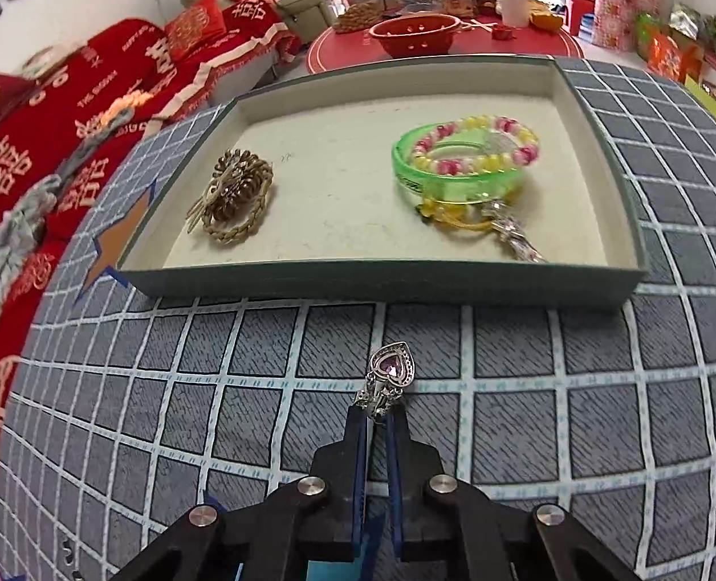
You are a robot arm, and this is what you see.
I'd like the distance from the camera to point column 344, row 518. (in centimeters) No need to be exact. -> 7 cm or so.
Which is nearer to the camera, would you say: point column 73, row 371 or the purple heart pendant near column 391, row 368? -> The nearer one is the purple heart pendant near column 391, row 368.
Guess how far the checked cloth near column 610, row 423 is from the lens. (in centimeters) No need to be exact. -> Roughly 11 cm.
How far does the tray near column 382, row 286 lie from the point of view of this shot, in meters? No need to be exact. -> About 0.15 m.
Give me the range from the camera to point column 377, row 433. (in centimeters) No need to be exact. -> Depth: 13 cm.
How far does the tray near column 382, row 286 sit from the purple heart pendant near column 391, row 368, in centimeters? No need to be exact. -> I get 4 cm.
